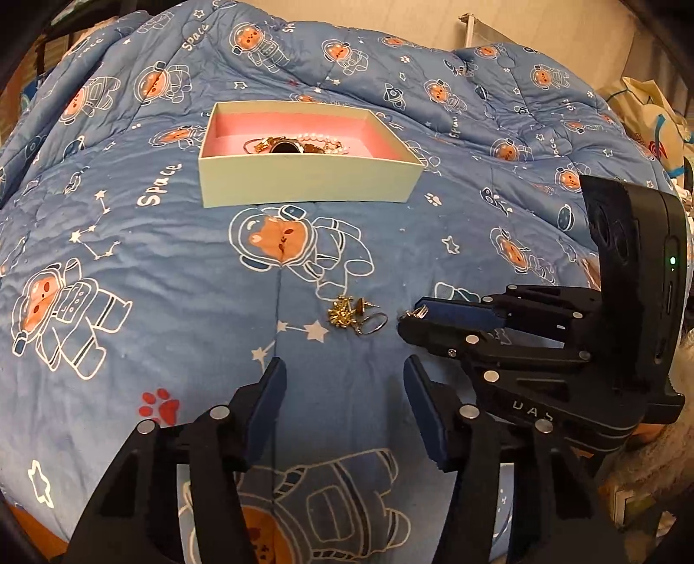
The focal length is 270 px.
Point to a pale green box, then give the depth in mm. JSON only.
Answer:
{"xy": [304, 182], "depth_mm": 205}

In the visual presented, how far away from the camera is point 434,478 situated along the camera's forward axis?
104mm

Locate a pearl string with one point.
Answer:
[322, 139]

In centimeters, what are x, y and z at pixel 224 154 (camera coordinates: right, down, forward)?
(-13.2, -15.0, 24.0)

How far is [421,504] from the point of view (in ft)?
0.310

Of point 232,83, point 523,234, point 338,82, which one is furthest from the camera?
point 338,82

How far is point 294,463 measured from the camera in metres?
0.097

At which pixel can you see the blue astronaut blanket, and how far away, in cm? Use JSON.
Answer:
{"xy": [130, 243], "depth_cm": 14.4}

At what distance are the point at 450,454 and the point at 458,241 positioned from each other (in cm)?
21.6

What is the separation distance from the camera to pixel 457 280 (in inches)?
7.97

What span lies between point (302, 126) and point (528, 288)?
30.9 centimetres

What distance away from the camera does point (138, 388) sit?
93 mm

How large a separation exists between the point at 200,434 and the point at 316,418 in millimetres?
62

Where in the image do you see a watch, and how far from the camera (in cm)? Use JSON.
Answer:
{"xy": [284, 147], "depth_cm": 21.4}

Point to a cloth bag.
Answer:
(651, 117)

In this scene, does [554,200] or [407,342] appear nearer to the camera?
[407,342]

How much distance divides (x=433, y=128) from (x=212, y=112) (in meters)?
0.480

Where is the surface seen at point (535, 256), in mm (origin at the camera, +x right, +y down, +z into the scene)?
(250, -48, 284)

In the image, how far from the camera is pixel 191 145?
0.790 ft

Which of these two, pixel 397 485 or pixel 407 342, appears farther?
pixel 407 342

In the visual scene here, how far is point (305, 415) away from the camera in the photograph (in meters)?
0.114

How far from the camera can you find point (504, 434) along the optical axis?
64mm
